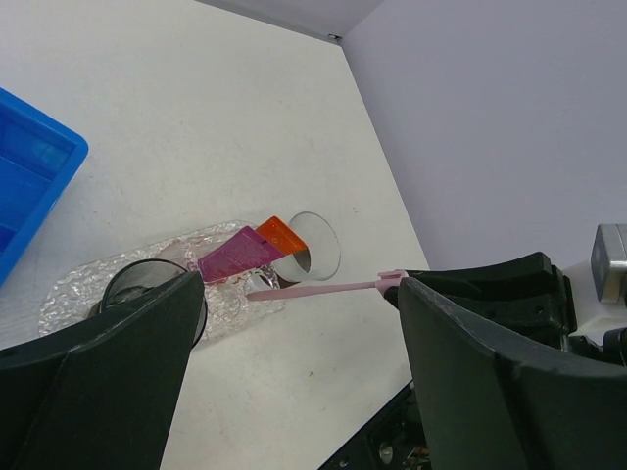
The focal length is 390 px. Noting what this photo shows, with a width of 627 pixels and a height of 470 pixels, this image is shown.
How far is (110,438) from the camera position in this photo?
8.5 cm

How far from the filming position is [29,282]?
0.34 m

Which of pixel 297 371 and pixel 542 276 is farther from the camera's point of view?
pixel 297 371

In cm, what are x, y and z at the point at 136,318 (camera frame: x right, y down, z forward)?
(-4.4, 2.0, 9.7)

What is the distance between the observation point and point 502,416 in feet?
0.22

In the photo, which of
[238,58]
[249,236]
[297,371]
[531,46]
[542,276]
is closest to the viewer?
[542,276]

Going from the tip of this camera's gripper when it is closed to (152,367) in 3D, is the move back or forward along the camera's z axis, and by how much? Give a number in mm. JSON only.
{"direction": "back", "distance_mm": 43}

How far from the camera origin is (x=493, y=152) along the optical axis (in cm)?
75.3

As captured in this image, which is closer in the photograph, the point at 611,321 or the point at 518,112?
the point at 611,321

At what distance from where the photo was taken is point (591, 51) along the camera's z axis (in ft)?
2.06

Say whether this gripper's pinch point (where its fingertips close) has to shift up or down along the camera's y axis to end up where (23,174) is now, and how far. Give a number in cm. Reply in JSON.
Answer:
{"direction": "up", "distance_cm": 7.8}

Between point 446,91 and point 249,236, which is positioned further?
point 446,91

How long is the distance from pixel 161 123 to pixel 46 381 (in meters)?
0.48

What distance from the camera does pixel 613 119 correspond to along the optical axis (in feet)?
2.06

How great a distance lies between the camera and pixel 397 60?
33.21 inches

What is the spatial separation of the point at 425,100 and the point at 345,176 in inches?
10.70

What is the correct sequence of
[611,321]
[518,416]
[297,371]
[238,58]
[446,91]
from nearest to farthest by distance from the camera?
[518,416], [611,321], [297,371], [238,58], [446,91]

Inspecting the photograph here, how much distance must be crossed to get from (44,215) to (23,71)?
0.679ft

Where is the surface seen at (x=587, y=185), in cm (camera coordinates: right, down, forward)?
(48.0, -9.4, 66.3)

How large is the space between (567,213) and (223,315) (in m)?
0.63

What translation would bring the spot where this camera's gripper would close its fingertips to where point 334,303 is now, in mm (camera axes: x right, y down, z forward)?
(41, 82, 450)

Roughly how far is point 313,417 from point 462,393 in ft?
1.52

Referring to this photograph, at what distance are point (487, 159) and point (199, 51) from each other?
0.56 metres

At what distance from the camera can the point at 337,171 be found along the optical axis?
71.3cm

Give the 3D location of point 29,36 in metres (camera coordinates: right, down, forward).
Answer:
(-0.300, -0.216, 0.407)

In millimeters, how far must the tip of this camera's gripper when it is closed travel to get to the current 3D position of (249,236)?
190

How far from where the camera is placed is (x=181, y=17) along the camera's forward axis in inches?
22.27
